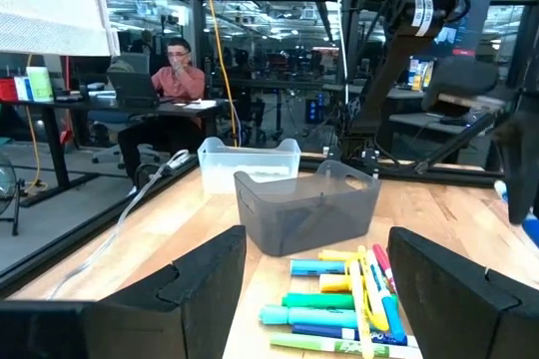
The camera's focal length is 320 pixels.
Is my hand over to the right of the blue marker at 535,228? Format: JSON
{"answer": false}

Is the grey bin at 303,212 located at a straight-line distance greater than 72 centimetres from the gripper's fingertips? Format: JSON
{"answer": false}

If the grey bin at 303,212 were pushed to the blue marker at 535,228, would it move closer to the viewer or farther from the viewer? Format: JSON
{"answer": "closer"}

